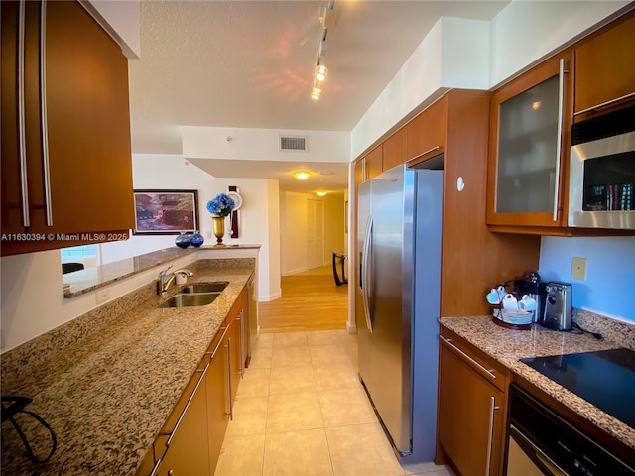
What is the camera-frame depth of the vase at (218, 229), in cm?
311.1
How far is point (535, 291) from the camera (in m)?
1.46
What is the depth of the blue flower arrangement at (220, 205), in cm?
297.1
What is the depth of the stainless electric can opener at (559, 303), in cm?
136.7
